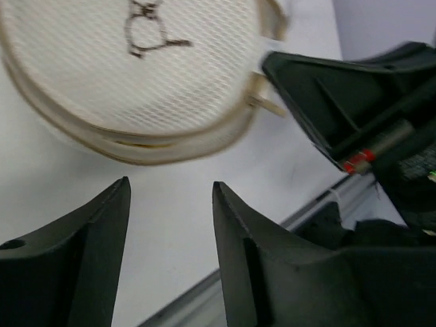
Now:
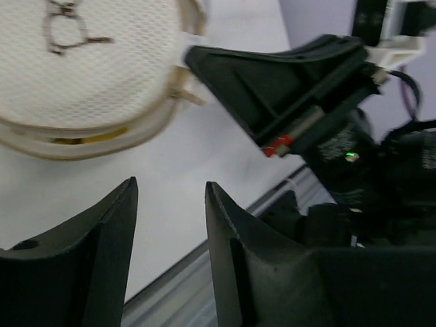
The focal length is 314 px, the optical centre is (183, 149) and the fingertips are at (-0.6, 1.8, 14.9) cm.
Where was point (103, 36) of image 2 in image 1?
[182, 39]
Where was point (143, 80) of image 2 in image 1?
[220, 86]
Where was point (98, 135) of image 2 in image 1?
[175, 142]
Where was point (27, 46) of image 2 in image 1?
[109, 47]
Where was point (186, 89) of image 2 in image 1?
[262, 97]
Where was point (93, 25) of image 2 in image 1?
[173, 28]
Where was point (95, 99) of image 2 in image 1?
[172, 104]
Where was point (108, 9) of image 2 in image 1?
[188, 11]
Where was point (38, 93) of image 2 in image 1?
[118, 96]
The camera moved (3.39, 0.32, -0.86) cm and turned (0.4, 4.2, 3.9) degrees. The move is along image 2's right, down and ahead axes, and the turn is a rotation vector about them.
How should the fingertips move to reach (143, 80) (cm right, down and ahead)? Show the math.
In image 1: (220, 86)
Lens distortion: small
With the camera's turn undone = (220, 86) rotated by (-0.4, -4.2, -3.9) degrees = (193, 87)
Disparity in x = 193 − 143 = 50 px
Pixels from centre = 193 − 183 = 10 px
Depth = (focal length × move right − pixels from centre × move ahead) / disparity = (314 × 3.39 − 10 × (-0.86)) / 50 = (1064.46 − (-8.6)) / 50 = 1073.06 / 50 = 21.5 cm
Right of the camera = (x − centre x) × depth / focal length = (143 − 183) × 21.5 / 314 = -2.7 cm
Down from the camera = (y − centre y) × depth / focal length = (80 − 149) × 21.5 / 314 = -4.7 cm
From the fingertips = (right, down, depth) − fingertips = (-2.7, -4.7, 21.5) − (-0.6, 1.8, 14.9) = (-2.1, -6.5, 6.6) cm
Would closing now pinch that exact spot? no
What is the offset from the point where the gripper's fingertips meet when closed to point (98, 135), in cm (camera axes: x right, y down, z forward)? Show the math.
In image 1: (175, 142)
Lens distortion: small
With the camera's turn undone = (175, 142) rotated by (-0.4, -4.2, -3.9) degrees = (152, 146)
Disparity in x = 152 − 98 = 54 px
Pixels from centre = 152 − 183 = -31 px
Depth = (focal length × move right − pixels from centre × move ahead) / disparity = (314 × 3.39 − (-31) × (-0.86)) / 54 = (1064.46 − 26.66) / 54 = 1037.8 / 54 = 19.2 cm
Right of the camera = (x − centre x) × depth / focal length = (98 − 183) × 19.2 / 314 = -5.2 cm
Down from the camera = (y − centre y) × depth / focal length = (135 − 149) × 19.2 / 314 = -0.9 cm
From the fingertips = (right, down, depth) − fingertips = (-5.2, -0.9, 19.2) − (-0.6, 1.8, 14.9) = (-4.6, -2.7, 4.3) cm
Would closing now pinch that exact spot? no
